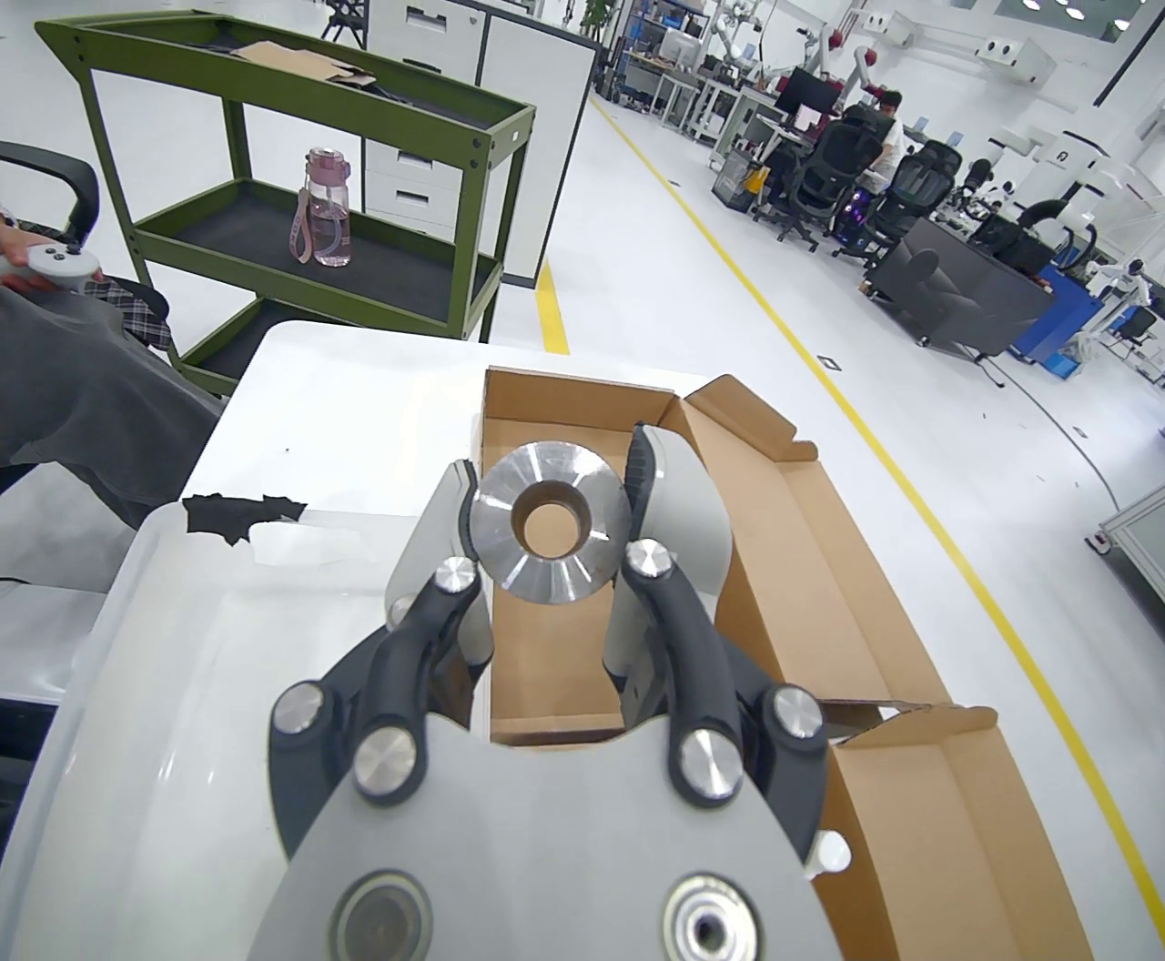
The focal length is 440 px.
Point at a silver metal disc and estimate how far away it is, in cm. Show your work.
Location: (543, 471)
Edge pixels: (550, 441), (550, 603)
Size in the image = 603 - 441 = 162 px
True size ≈ 4.1 cm
Distance from the camera = focal length · true size / size in the image = 440 · 4.1 / 162 = 11.1 cm
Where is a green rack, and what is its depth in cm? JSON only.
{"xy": [410, 281], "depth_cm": 95.7}
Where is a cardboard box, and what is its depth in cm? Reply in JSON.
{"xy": [957, 872], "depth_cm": 27.8}
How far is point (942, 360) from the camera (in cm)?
285.3
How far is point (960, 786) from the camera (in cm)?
34.7
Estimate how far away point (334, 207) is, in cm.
85.2
